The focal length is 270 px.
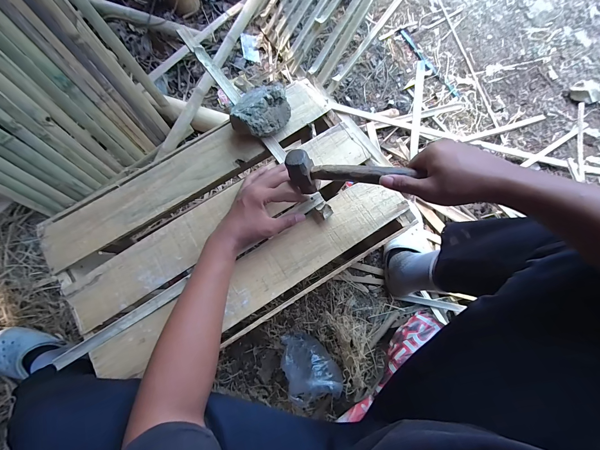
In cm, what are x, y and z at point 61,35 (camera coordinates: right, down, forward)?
(-50.9, -40.4, 57.0)

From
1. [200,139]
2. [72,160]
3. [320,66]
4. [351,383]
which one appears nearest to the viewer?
[200,139]

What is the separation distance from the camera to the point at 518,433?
38.1 centimetres

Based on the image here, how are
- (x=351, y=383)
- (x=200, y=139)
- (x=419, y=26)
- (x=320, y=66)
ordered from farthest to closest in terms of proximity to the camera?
(x=419, y=26), (x=320, y=66), (x=351, y=383), (x=200, y=139)

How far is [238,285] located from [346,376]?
0.38 m

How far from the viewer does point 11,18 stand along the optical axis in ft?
1.71

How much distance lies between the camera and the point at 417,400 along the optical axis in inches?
18.51

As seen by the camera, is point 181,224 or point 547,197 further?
point 181,224

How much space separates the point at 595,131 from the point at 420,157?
38.60 inches

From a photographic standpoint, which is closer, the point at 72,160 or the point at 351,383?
the point at 351,383

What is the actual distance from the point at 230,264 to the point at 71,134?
2.045 feet

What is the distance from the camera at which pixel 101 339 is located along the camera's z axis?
0.44m

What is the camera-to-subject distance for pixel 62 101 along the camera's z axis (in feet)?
2.06

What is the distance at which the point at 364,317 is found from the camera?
76.6cm

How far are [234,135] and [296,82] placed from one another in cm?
16.9

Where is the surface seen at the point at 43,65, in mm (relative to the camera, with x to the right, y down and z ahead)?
(-555, -346, 577)

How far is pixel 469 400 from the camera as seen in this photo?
42.7 centimetres

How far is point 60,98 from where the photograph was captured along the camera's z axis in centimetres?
62.3

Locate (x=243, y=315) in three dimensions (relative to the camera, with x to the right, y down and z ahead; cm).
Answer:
(-9.5, 15.2, 44.7)

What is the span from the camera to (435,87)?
0.91 m

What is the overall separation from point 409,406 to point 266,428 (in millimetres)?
257

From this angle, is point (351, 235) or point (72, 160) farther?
point (72, 160)

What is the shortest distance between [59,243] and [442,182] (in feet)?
2.06
